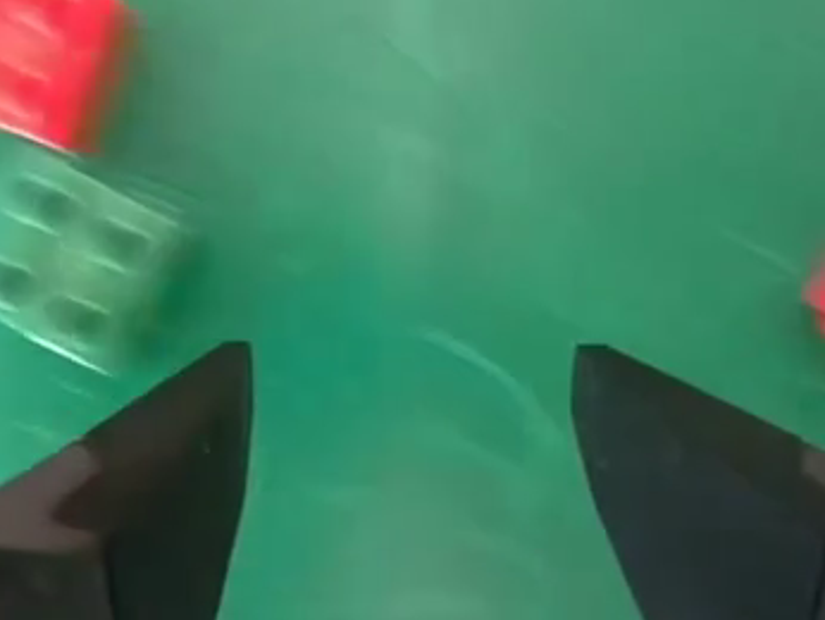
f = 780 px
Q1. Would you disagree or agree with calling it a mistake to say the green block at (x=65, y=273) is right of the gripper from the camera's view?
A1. agree

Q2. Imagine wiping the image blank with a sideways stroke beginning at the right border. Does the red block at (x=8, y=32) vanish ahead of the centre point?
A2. no

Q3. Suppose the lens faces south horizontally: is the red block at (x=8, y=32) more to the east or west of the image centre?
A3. east

